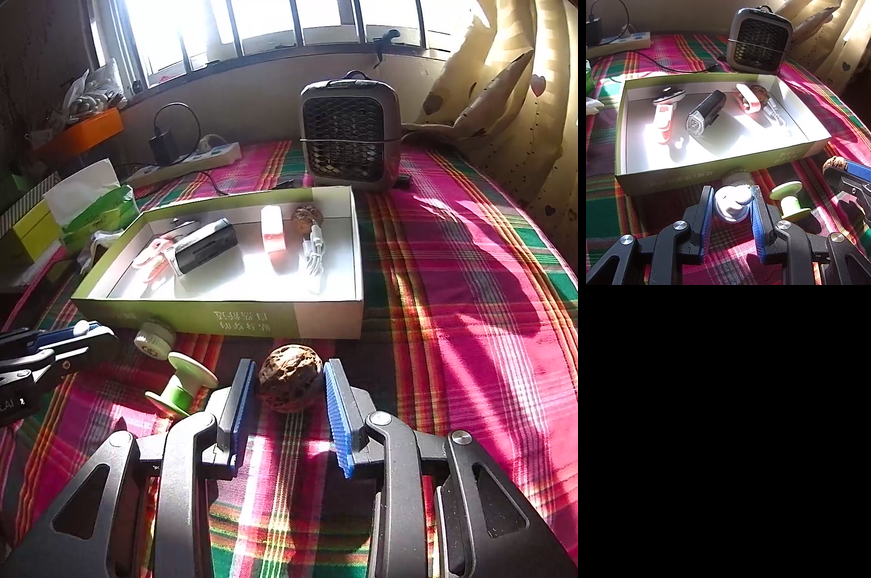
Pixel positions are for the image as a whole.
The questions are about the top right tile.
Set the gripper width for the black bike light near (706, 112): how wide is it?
Roughly 2.7 centimetres
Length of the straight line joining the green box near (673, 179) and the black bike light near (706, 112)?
Roughly 8.7 centimetres
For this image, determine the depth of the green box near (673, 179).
Roughly 13.9 centimetres
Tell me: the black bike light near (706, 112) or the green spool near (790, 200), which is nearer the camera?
The green spool
